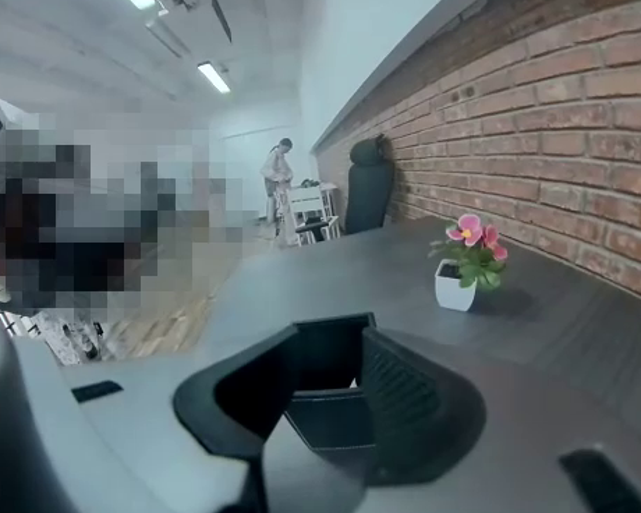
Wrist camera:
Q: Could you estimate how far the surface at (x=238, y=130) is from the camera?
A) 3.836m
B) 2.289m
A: A
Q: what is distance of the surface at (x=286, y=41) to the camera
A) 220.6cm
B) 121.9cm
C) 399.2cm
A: A
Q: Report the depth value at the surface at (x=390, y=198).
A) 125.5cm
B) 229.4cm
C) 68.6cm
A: A
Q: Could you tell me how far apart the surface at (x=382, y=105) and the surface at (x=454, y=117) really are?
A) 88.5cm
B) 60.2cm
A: B
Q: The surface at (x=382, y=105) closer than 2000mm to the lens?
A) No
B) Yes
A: B
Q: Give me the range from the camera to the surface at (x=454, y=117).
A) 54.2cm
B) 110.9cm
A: A
